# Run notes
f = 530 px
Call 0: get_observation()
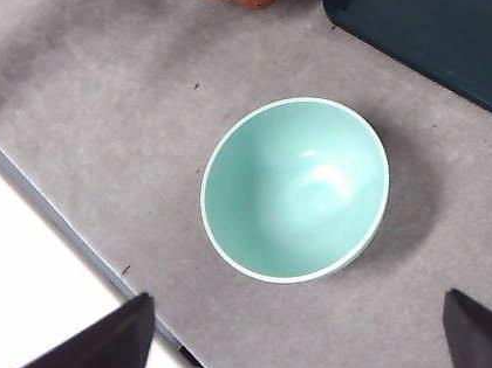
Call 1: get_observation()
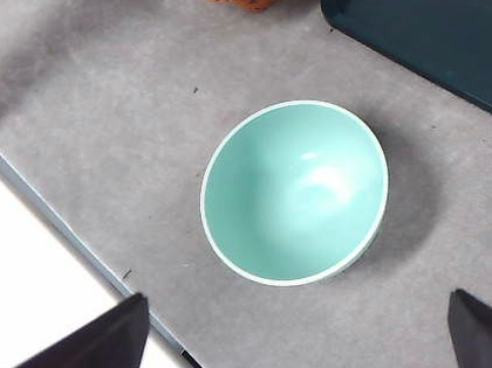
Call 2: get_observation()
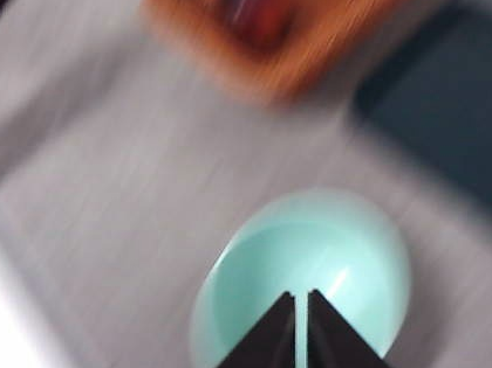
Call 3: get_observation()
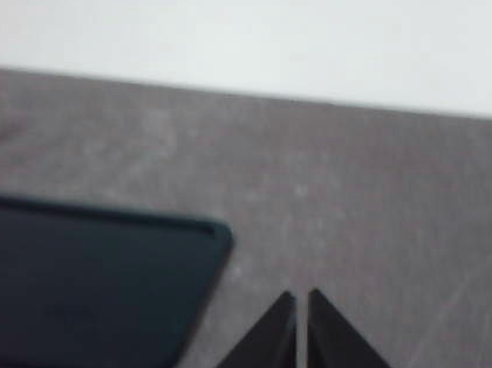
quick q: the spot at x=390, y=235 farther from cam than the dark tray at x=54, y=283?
yes
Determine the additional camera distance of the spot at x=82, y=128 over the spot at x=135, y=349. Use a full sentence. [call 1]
Behind the spot at x=135, y=349, at a greater camera distance, sits the spot at x=82, y=128, by 36 cm.
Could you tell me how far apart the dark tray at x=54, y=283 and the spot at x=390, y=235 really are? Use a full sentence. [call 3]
The vector from the dark tray at x=54, y=283 to the spot at x=390, y=235 has a length of 24 cm.
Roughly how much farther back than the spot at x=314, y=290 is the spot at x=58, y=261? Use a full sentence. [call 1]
Compared with the spot at x=314, y=290, the spot at x=58, y=261 is farther from the lens by 9 cm.
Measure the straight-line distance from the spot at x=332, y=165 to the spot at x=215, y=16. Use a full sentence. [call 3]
The 3D distance between the spot at x=332, y=165 and the spot at x=215, y=16 comes to 29 cm.
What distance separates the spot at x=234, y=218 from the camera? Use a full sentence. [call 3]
The spot at x=234, y=218 appears at a camera distance of 43 cm.
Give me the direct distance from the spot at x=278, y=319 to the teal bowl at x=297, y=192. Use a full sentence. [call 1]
The Euclidean distance from the spot at x=278, y=319 to the teal bowl at x=297, y=192 measures 9 cm.
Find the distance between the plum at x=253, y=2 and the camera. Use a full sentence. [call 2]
Measured from the camera, the plum at x=253, y=2 is 44 cm away.
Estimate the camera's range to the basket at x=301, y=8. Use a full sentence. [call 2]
Along the camera's viewing axis, the basket at x=301, y=8 is 50 cm out.
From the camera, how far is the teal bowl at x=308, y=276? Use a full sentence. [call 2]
The range from the camera to the teal bowl at x=308, y=276 is 37 cm.
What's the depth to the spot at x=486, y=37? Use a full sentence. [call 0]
The estimated depth of the spot at x=486, y=37 from the camera is 36 cm.
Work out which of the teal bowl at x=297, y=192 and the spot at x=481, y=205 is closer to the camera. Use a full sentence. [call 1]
Of the spot at x=481, y=205 and the teal bowl at x=297, y=192, the one nearer the lens is the spot at x=481, y=205.
